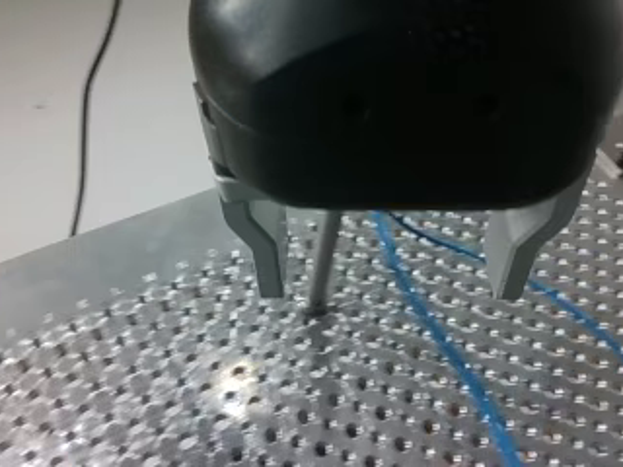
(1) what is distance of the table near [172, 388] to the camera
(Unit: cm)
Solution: 33.4 cm.
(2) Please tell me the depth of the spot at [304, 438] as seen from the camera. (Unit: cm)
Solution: 32.3 cm.
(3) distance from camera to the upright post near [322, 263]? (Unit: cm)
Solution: 32.4 cm.
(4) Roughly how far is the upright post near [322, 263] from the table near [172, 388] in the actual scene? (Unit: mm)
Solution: 109 mm.
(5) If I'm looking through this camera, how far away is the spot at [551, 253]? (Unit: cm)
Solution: 40.9 cm.
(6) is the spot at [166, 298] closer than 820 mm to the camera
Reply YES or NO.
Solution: YES.
